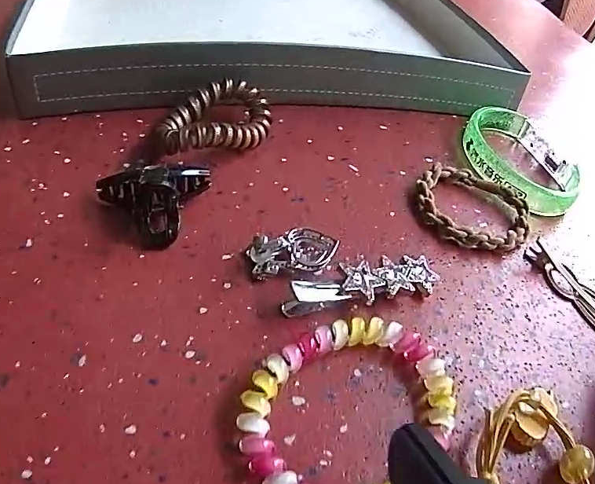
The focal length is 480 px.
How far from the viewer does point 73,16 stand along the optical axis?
0.29 m

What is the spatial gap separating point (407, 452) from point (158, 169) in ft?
0.42

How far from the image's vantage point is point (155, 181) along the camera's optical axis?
0.547 feet

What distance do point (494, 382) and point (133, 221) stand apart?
0.15 m

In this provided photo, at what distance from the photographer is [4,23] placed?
11.22 inches

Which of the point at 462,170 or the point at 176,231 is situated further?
the point at 462,170

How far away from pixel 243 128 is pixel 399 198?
7.5 cm

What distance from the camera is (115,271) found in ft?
0.52

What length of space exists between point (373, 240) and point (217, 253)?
6.3 centimetres

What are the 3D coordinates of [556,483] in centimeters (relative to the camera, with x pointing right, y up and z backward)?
(9.7, -7.9, -13.8)

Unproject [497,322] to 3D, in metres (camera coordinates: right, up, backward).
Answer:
(0.080, -0.029, -0.179)

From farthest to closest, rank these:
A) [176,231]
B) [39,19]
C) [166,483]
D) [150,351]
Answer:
[39,19] > [176,231] > [150,351] > [166,483]

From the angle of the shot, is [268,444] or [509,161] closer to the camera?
[268,444]

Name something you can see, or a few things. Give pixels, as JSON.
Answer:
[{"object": "pink-yellow spiral bracelet", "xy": [344, 419]}]

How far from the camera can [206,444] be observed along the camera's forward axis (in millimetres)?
127

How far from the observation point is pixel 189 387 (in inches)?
5.42

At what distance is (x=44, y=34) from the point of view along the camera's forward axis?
25.6 cm

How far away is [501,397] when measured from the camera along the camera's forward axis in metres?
0.16
